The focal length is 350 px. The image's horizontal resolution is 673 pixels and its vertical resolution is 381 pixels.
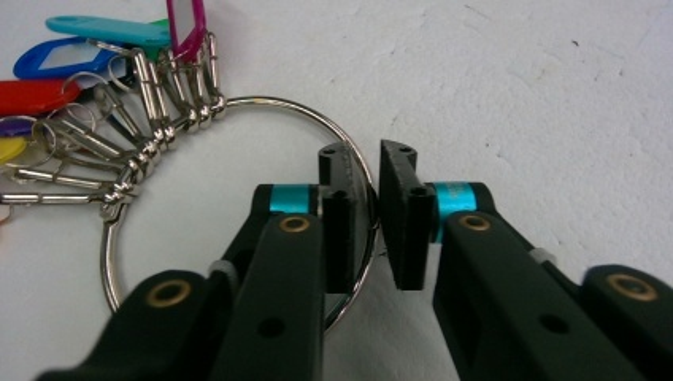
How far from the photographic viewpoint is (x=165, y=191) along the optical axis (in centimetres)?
11.4

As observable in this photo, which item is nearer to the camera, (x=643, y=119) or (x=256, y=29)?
(x=643, y=119)

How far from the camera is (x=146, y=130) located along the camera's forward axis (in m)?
0.12

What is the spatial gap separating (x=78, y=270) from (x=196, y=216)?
0.122 ft

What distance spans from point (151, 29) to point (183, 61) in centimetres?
2.0

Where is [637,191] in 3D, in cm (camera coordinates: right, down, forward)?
(9.6, 0.0, 10.9)

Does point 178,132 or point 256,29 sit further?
point 256,29

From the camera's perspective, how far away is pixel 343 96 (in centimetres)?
12.9

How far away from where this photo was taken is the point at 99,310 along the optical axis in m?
0.10

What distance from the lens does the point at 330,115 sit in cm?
12.6

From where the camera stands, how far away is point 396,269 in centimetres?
8.3

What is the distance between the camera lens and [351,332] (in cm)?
9.3

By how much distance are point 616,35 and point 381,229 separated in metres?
0.13

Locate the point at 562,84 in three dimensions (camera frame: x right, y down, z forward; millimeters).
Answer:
(85, -40, 129)

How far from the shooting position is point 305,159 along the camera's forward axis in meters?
0.12

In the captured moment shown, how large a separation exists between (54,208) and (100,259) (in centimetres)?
2.8

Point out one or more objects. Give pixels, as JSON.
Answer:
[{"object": "key ring", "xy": [238, 102]}]

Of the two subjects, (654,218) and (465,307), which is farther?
(654,218)
